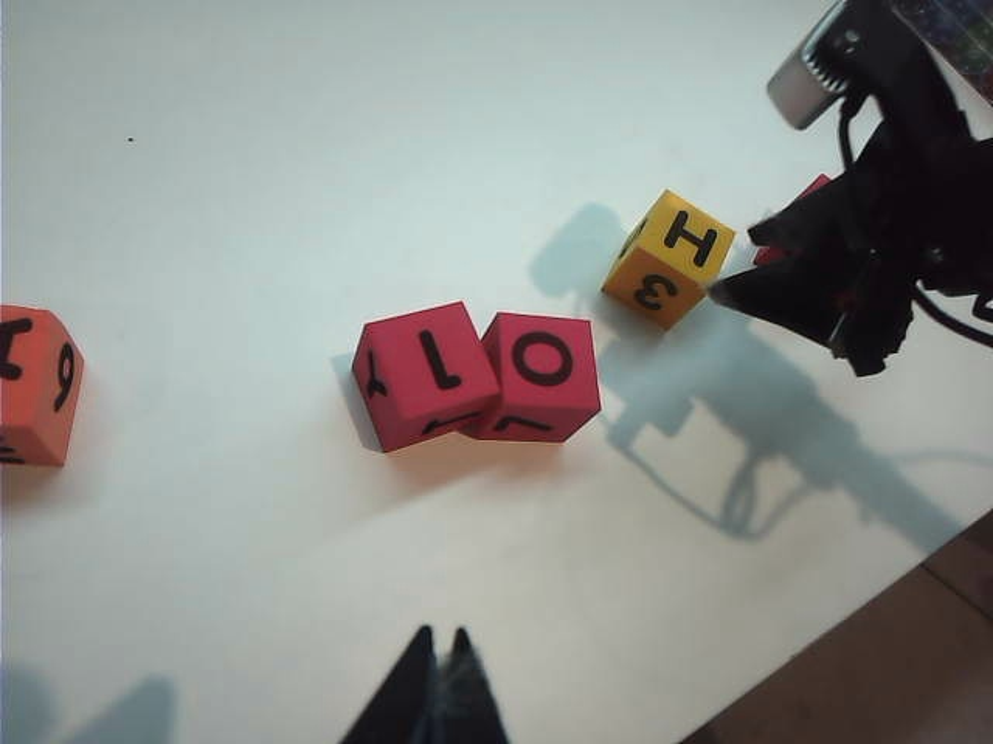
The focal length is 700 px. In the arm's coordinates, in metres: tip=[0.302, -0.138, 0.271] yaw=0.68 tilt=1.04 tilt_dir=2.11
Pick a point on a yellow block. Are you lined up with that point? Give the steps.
Yellow block: pixel (667, 256)
Going straight down, the gripper lands at: (345, 735)
Gap right in the image ≈ 0.142 m
Gap up in the image ≈ 0.242 m
Image right, in the arm's axes = (cos(yaw), sin(yaw)) = (cos(0.68), sin(0.68)) = (0.778, 0.629)
Image up, in the arm's axes = (-sin(yaw), cos(yaw)) = (-0.629, 0.778)
Move = gap right × image right + gap up × image up = 0.142 × (0.778, 0.629) + 0.242 × (-0.629, 0.778) = (-0.042, 0.278) m
Target = tip + move = (0.302, -0.138) + (-0.042, 0.278) = (0.260, 0.140) m
Length of the move = √((-0.042)² + 0.278²) = 0.281 m
Lined up (within 0.02 m)? 0.281 ≥ 0.02, so no
